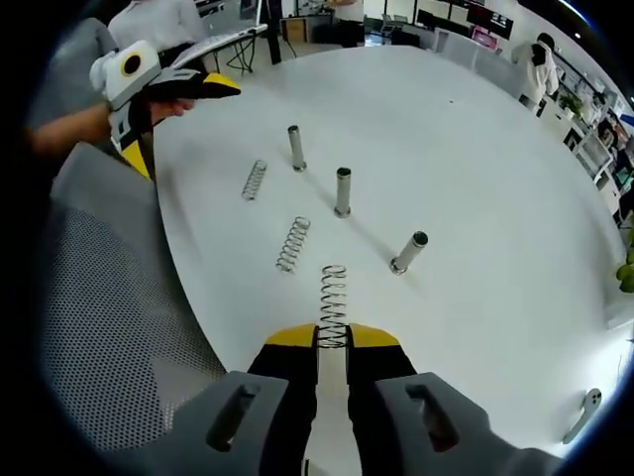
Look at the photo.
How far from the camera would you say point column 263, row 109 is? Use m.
0.332 m

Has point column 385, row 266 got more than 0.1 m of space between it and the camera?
yes

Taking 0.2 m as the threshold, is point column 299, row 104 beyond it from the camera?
yes

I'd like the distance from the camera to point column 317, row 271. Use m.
0.185 m

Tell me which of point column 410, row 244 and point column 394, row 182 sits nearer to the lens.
point column 410, row 244

